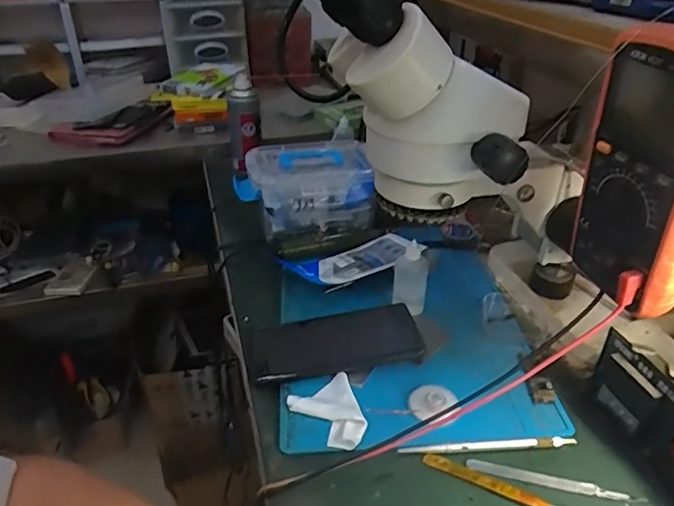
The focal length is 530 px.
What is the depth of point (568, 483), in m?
0.406
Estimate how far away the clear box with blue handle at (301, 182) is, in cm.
72.7
